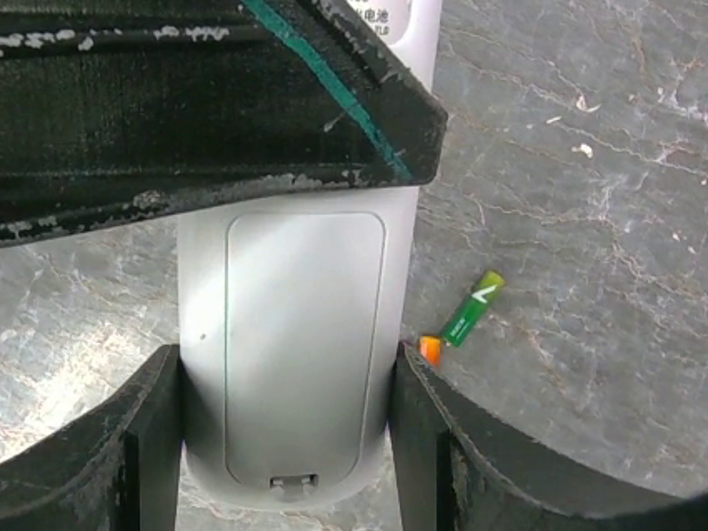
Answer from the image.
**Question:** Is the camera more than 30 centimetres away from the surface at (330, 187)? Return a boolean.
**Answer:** false

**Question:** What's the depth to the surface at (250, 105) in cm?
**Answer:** About 9.3 centimetres from the camera.

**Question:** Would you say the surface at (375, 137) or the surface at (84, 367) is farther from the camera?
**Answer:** The surface at (84, 367).

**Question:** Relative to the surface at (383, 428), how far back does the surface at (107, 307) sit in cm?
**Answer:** Approximately 19.2 centimetres.

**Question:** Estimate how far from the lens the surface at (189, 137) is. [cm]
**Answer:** About 9.2 centimetres.

